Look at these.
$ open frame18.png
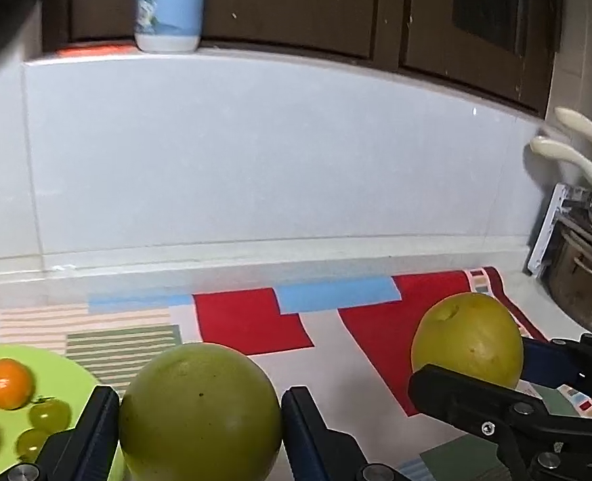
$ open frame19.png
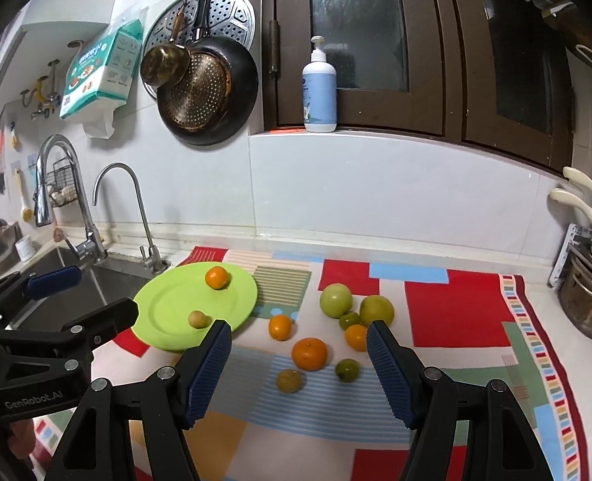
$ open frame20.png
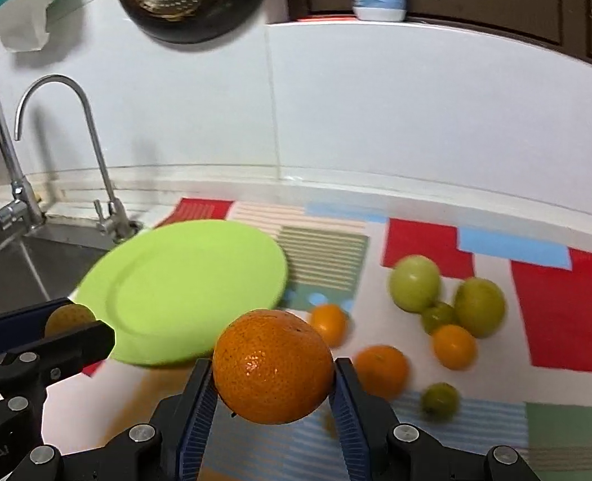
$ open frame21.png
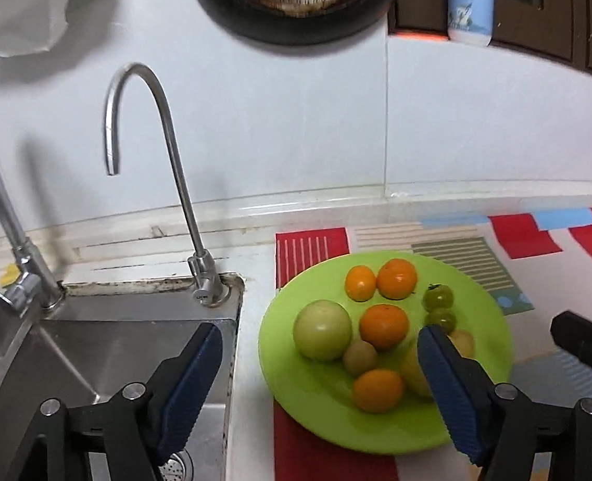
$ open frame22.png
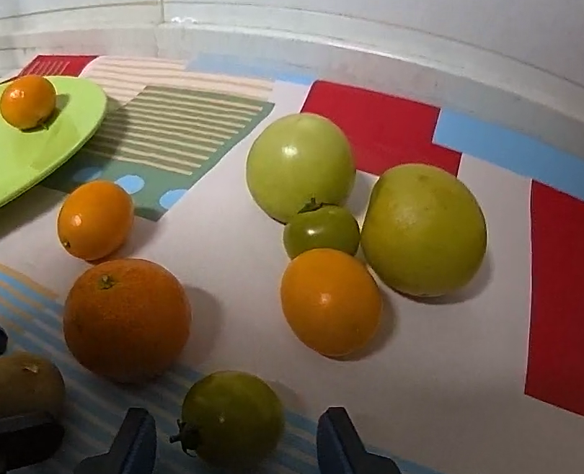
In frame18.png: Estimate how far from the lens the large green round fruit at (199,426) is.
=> Around 92 mm
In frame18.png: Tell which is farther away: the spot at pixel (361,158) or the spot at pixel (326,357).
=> The spot at pixel (361,158)
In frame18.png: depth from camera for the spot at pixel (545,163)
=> Around 583 mm
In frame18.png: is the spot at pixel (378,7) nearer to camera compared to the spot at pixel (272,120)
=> No
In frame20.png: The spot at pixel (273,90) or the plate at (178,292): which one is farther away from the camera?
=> The spot at pixel (273,90)
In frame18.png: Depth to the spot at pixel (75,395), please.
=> Around 260 mm
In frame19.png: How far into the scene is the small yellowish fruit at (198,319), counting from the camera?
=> Around 314 mm
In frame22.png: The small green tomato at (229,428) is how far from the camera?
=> Around 104 mm
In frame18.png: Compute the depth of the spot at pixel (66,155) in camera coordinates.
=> Around 319 mm
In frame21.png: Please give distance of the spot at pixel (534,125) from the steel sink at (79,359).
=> Around 667 mm
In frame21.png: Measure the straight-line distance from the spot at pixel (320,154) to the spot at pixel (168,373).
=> Around 326 mm
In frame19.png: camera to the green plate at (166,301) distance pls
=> Around 376 mm
